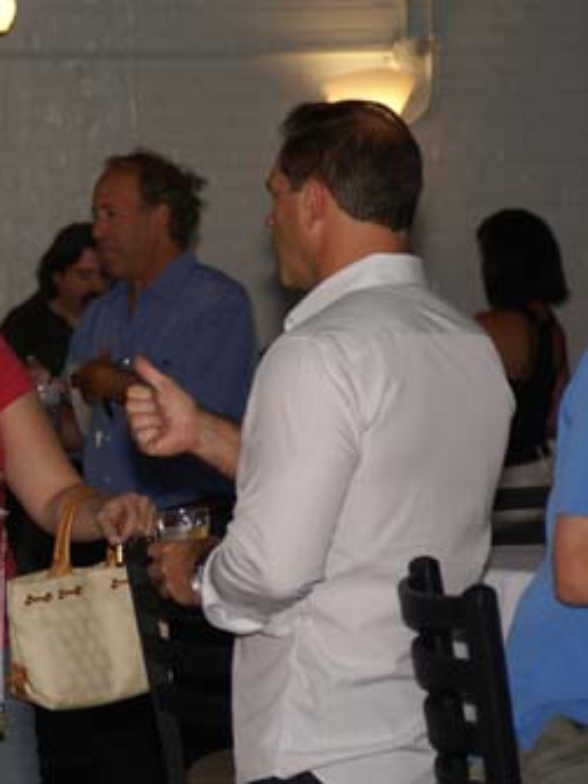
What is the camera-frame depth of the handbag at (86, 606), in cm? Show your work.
Edge pixels: (68, 496), (106, 706)
True span across the view ≈ 33.1 cm
Apparent span = sqrt((106 - 68)^2 + (706 - 496)^2) = 213 px
Focal length ≈ 3420 px
Distance = focal length * true span / apparent span = 3420 * 33.1 / 213 = 531.5 cm
